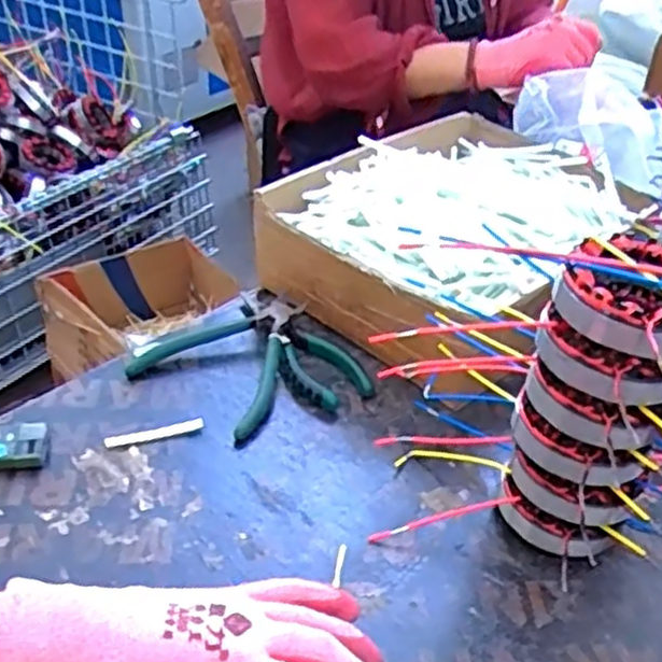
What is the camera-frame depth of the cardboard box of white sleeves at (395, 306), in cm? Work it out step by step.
Edge pixels: (258, 283), (547, 283)
True span parallel to the image plane ≈ 26.4 cm
Span in pixels = 547 - 258 = 289 px
Focal length ≈ 770 px
Distance = focal length · true span / span in pixels = 770 · 26.4 / 289 = 70.3 cm
